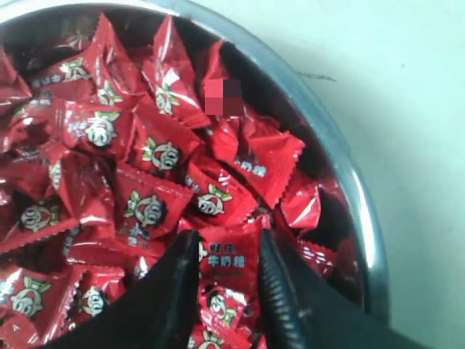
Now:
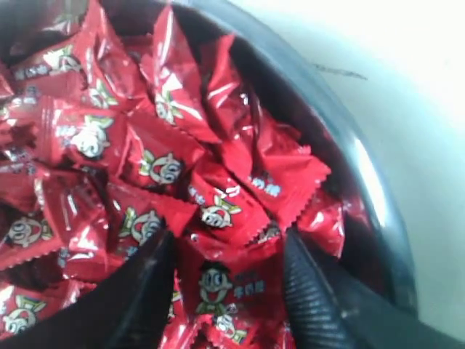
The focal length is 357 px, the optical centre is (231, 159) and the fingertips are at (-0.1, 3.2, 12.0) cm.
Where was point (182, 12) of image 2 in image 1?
[179, 22]
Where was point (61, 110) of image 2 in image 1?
[72, 110]
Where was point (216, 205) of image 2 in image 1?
[210, 193]
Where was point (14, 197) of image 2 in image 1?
[28, 183]
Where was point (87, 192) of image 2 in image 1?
[97, 173]
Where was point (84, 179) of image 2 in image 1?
[95, 163]
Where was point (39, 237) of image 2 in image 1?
[48, 223]
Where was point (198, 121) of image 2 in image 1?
[192, 107]
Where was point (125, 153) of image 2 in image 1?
[130, 142]
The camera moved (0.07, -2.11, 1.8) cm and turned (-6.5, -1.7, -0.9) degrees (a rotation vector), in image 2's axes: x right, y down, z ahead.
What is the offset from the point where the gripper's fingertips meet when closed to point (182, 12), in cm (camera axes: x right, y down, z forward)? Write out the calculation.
Same point in image 1: (179, 22)
Lens distortion: small
Corrected for the turn = (179, 22) rotated by (6.5, 1.7, 0.9) degrees = (190, -27)
Disparity in y = -27 - 12 = -39 px
Pixels from centre = -27 - 159 = -186 px
Depth = (focal length × move down - pixels from centre × move ahead) / disparity = (357 × (-2.11) - (-186) × 1.8) / (-39) = (-753.27 - (-334.8)) / (-39) = -418.47 / (-39) = 10.7 cm
Right of the camera = (x - centre x) × depth / focal length = (182 - 231) × 10.7 / 357 = -1.5 cm
Down from the camera = (y - centre y) × depth / focal length = (12 - 159) × 10.7 / 357 = -4.4 cm
Offset = (right, down, depth) - fingertips = (-1.5, -4.4, 10.7) - (-0.1, 3.2, 12.0) = (-1.4, -7.6, -1.3) cm
If I closed now, would that point be between the fingertips? no
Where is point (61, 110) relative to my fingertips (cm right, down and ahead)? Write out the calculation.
Same point in image 1: (72, 110)
Lens distortion: small
Corrected for the turn = (72, 110) rotated by (6.5, 1.7, 0.9) degrees = (82, 66)
Disparity in y = 66 - 110 = -44 px
Pixels from centre = 66 - 159 = -93 px
Depth = (focal length × move down - pixels from centre × move ahead) / disparity = (357 × (-2.11) - (-93) × 1.8) / (-44) = (-753.27 - (-167.4)) / (-44) = -585.87 / (-44) = 13.3 cm
Right of the camera = (x - centre x) × depth / focal length = (61 - 231) × 13.3 / 357 = -6.3 cm
Down from the camera = (y - centre y) × depth / focal length = (110 - 159) × 13.3 / 357 = -1.8 cm
Offset = (right, down, depth) - fingertips = (-6.3, -1.8, 13.3) - (-0.1, 3.2, 12.0) = (-6.2, -5.0, 1.3) cm
If I closed now, would that point be between the fingertips? no
